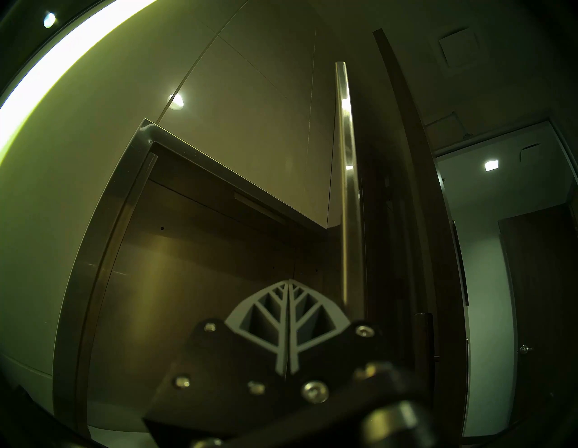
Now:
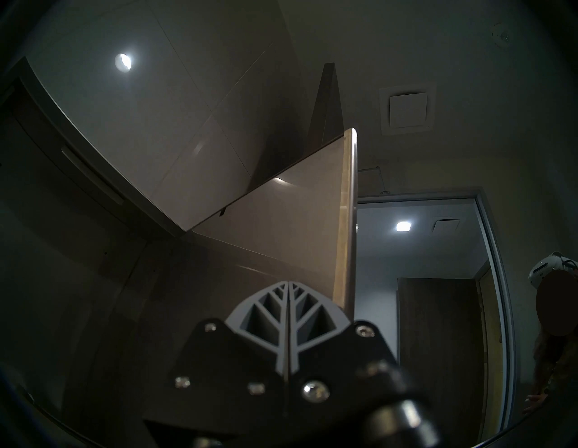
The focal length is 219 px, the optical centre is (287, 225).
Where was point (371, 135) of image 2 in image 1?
[436, 82]
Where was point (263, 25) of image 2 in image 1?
[303, 19]
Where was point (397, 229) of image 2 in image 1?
[487, 169]
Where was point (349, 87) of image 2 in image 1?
[397, 42]
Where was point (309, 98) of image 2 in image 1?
[360, 66]
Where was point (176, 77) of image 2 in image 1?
[276, 100]
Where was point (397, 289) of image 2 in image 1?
[499, 233]
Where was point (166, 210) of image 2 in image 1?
[312, 217]
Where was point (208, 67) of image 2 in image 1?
[290, 80]
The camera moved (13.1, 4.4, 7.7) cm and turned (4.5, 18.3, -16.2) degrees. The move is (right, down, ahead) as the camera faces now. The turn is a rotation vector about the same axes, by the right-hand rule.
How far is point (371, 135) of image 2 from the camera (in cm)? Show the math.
Match in image 1: (436, 82)
Lens distortion: too large to triangulate
Depth by eye ≈ 149.5 cm
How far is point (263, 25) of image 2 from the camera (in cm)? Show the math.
Match in image 1: (303, 19)
Lens distortion: too large to triangulate
Depth by eye ≈ 77.5 cm
